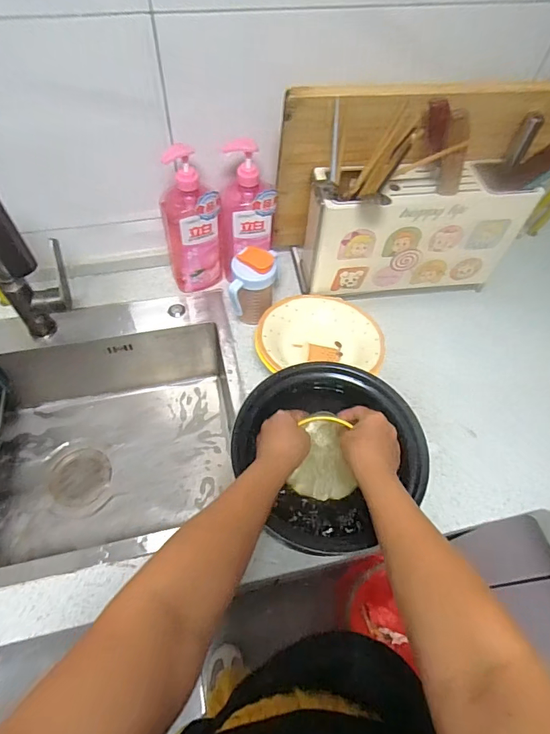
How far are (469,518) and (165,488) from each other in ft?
1.749

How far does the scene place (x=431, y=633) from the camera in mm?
317

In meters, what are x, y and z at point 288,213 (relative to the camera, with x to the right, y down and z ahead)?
(0.023, -0.271, 0.751)

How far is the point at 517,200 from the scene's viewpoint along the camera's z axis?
0.653 meters

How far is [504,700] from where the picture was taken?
0.865 ft

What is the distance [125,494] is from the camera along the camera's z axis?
80.2 cm

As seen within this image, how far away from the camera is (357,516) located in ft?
1.672

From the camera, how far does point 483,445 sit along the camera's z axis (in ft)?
2.254

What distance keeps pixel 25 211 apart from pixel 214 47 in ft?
1.380

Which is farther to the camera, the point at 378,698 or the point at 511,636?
the point at 378,698

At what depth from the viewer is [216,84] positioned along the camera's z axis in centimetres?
73.9

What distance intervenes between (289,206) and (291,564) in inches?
22.31

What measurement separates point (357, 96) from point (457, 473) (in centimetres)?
55.7

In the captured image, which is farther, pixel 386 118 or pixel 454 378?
pixel 454 378

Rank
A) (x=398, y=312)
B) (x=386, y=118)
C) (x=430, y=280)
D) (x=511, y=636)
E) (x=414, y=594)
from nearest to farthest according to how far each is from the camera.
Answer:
(x=511, y=636) < (x=414, y=594) < (x=386, y=118) < (x=430, y=280) < (x=398, y=312)

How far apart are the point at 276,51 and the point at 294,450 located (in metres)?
0.678

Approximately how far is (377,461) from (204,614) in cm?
23.1

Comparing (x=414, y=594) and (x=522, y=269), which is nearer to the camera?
(x=414, y=594)

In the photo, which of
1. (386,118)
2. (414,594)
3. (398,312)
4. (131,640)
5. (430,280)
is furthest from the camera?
(398,312)

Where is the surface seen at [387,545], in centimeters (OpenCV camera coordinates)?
(10.3, 16.3, 39.1)

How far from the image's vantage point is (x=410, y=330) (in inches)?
33.30

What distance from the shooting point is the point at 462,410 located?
72.3cm

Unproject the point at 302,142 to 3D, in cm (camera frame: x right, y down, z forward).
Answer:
(4.0, -32.4, 61.7)
